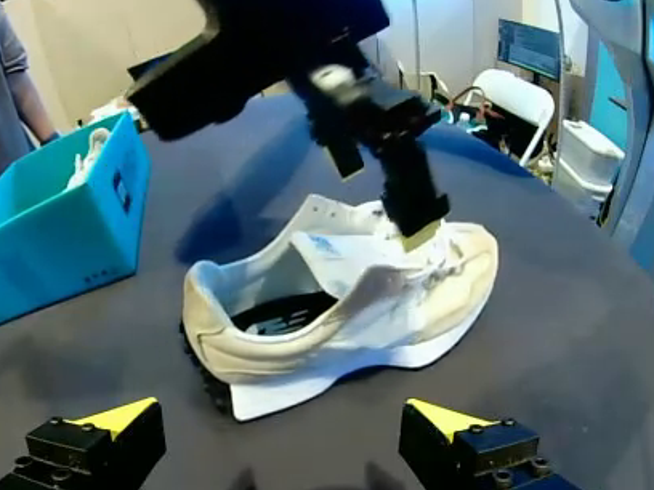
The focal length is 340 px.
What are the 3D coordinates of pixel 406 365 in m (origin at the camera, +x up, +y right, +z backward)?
(-0.097, 0.067, -0.260)

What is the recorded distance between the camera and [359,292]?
0.203 metres

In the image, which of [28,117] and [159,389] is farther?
[28,117]

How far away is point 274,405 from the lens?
23.4 cm

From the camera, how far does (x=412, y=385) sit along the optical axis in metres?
0.254

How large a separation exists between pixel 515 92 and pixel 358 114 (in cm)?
137.1

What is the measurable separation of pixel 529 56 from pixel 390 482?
2754 millimetres

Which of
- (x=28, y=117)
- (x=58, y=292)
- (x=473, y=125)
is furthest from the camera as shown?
(x=473, y=125)

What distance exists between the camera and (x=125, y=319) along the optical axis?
0.321 m

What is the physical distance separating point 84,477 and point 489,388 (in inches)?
11.15

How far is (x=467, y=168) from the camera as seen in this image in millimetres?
524

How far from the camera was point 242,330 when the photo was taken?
25.2 cm

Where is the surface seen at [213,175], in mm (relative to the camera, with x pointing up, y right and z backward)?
(125, -194, -562)

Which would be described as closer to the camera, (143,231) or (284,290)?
(284,290)

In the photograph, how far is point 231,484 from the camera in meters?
0.194

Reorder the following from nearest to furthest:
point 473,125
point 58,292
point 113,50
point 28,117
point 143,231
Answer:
point 58,292 < point 143,231 < point 28,117 < point 473,125 < point 113,50

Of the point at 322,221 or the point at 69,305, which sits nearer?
the point at 322,221

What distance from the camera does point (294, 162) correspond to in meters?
0.570

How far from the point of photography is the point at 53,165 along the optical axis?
534mm

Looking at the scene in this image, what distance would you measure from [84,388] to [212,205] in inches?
12.38

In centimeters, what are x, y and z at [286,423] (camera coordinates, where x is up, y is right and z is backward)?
(-13.7, -2.9, -23.4)

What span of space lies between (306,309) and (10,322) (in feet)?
1.444

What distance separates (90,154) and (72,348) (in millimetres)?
365
